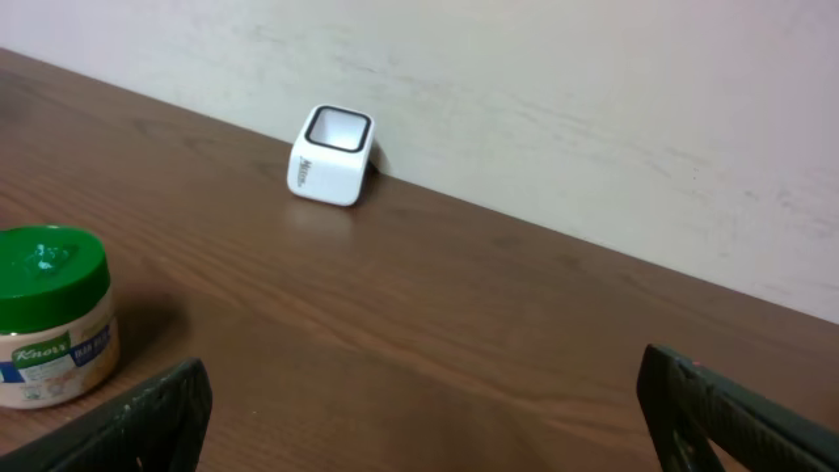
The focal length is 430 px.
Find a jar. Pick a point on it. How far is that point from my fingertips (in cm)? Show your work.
Where the fingertips would meet: at (414, 390), depth ≈ 9.5 cm
Jar: at (59, 340), depth ≈ 21.5 cm
Forward = object depth - fingertip depth = 21.5 - 9.5 = 12.0 cm
Right of the fingertips ≈ -18.2 cm
Down from the fingertips ≈ 1.9 cm
Total distance = √(forward² + right² + down²) = √(12.0² + (-18.2)² + 1.9²) = 21.9 cm
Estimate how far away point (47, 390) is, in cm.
22.4
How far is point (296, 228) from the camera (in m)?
0.450
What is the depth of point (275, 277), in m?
0.375
